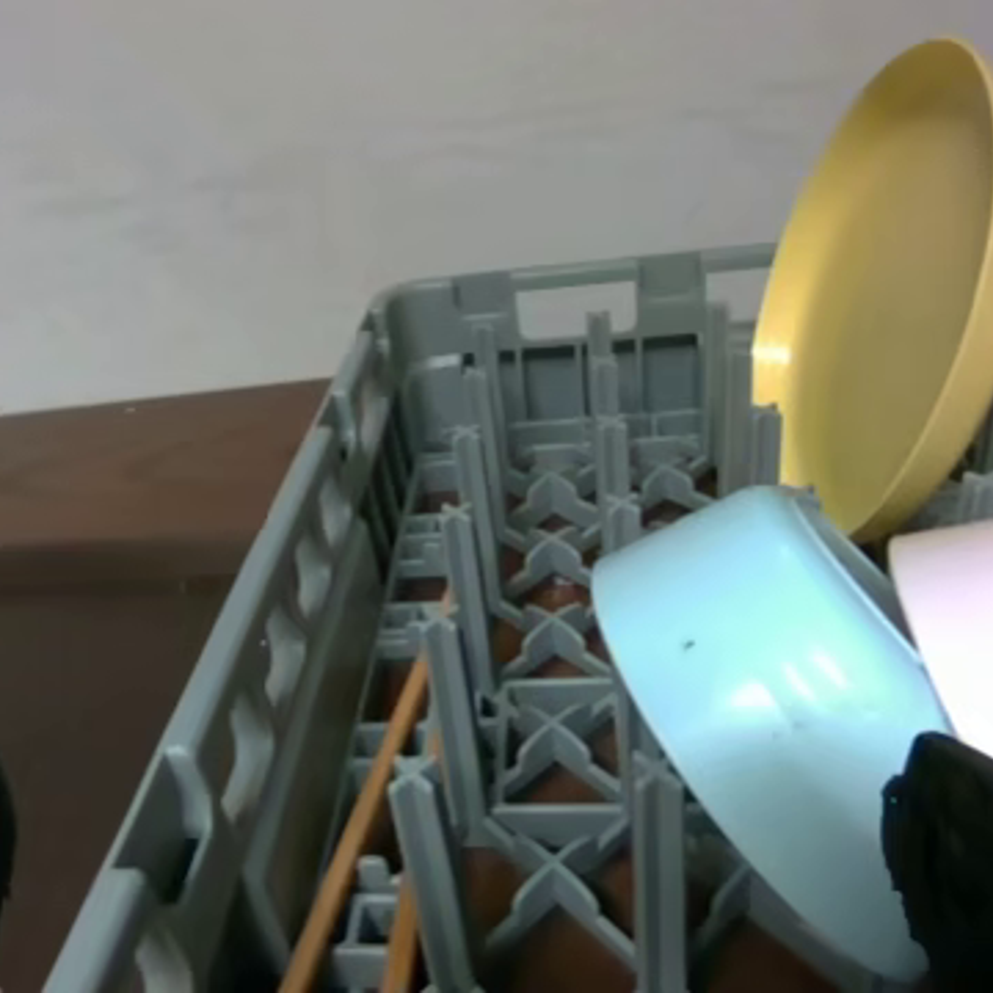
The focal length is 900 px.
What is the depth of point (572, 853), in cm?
25.7
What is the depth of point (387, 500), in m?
0.397
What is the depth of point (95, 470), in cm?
54.4
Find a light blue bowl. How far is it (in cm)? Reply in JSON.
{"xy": [748, 605], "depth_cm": 18.9}
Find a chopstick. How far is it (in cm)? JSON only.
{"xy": [368, 815], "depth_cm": 27.1}
